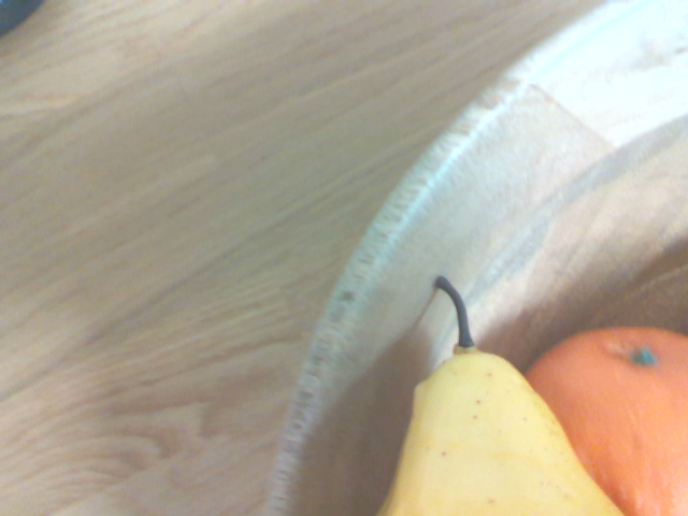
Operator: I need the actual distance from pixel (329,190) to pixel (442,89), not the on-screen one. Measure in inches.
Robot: It's about 2.5 inches.
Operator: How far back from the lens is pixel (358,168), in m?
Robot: Around 0.273 meters.
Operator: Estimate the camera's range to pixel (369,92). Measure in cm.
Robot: That's 27.5 centimeters.
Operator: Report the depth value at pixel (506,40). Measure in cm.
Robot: The camera is 27.2 centimeters from pixel (506,40).
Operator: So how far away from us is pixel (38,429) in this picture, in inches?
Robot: It's 10.8 inches away.
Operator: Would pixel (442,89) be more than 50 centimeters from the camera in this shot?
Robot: No.
